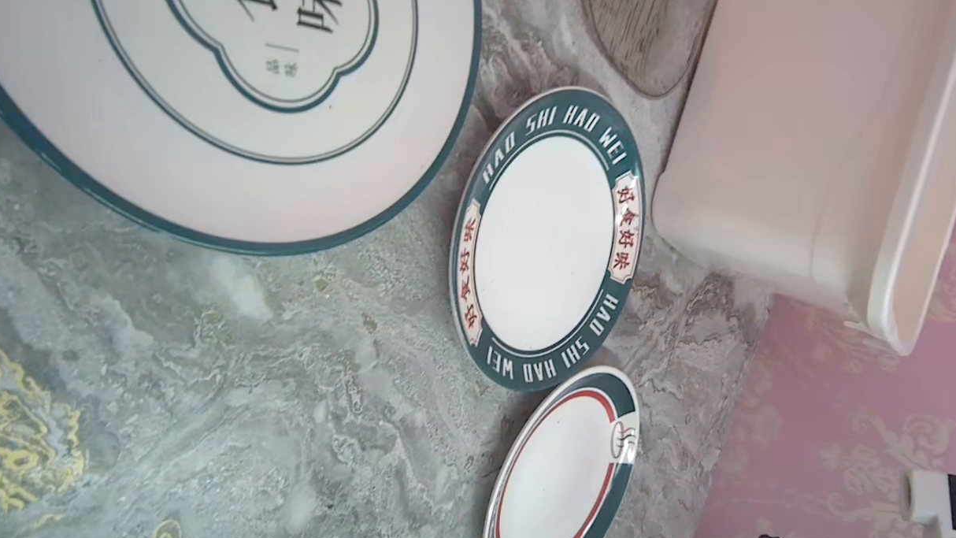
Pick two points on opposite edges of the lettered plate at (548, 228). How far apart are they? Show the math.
True span ≈ 17.7 cm
Edges: (508, 386), (585, 90)
Span in the image = √((585 − 508)² + (386 − 90)²) = 306 px
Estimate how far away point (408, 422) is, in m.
0.300
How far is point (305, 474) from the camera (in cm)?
25.9
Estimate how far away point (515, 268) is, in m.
0.329
